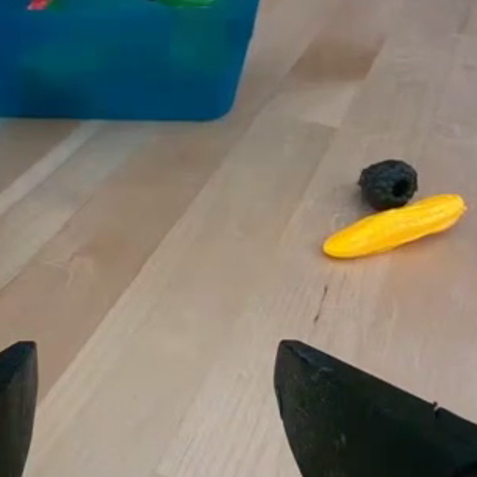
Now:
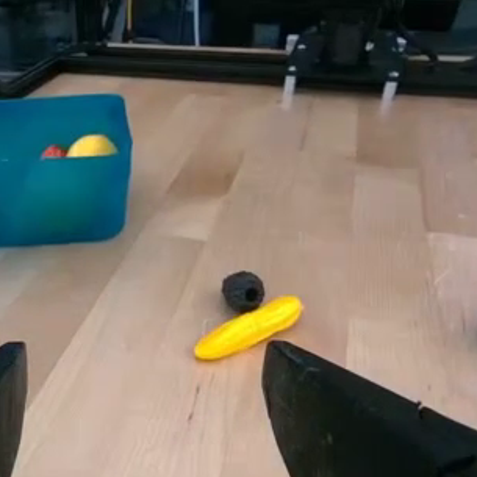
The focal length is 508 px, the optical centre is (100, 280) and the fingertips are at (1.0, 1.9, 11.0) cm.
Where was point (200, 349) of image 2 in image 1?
[331, 246]
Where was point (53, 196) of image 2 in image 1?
[158, 60]
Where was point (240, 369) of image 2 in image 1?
[379, 272]
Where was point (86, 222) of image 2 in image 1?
[192, 98]
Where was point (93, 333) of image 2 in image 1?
[201, 217]
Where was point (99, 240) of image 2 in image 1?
[207, 119]
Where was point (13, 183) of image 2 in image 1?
[112, 40]
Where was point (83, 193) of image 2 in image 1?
[192, 61]
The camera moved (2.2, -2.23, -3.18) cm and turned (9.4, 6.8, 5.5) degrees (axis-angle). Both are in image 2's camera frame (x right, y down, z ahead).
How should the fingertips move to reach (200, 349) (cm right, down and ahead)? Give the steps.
In image 1: (331, 246)
Lens distortion: small
With the camera's turn undone = (331, 246) rotated by (-9.4, -6.8, -5.5) degrees = (261, 311)
Shift in x = 261 - 200 = 61 px
Pixels from centre = 261 - 100 = 161 px
Depth = (focal length · move right - pixels from centre · move ahead) / shift = (508 · 2.2 - 161 · (-3.18)) / 61 = (1117.6 - (-511.98)) / 61 = 1629.58 / 61 = 26.7 cm
Right of the camera = (x - centre x) · depth / focal length = (200 - 100) · 26.7 / 508 = 5.3 cm
Down from the camera = (y - centre y) · depth / focal length = (349 - 280) · 26.7 / 508 = 3.6 cm
From the fingertips = (right, down, depth) - fingertips = (5.3, 3.6, 26.7) - (1.0, 1.9, 11.0) = (4.3, 1.7, 15.7) cm
Is that point where the fingertips would close? no
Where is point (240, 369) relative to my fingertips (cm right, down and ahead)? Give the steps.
In image 1: (379, 272)
Lens distortion: small
With the camera's turn undone = (379, 272) rotated by (-9.4, -6.8, -5.5) degrees = (308, 331)
Shift in x = 308 - 240 = 68 px
Pixels from centre = 308 - 100 = 208 px
Depth = (focal length · move right - pixels from centre · move ahead) / shift = (508 · 2.2 - 208 · (-3.18)) / 68 = (1117.6 - (-661.44)) / 68 = 1779.04 / 68 = 26.2 cm
Right of the camera = (x - centre x) · depth / focal length = (240 - 100) · 26.2 / 508 = 7.2 cm
Down from the camera = (y - centre y) · depth / focal length = (369 - 280) · 26.2 / 508 = 4.6 cm
From the fingertips = (right, down, depth) - fingertips = (7.2, 4.6, 26.2) - (1.0, 1.9, 11.0) = (6.2, 2.7, 15.2) cm
Is that point where the fingertips would close? no
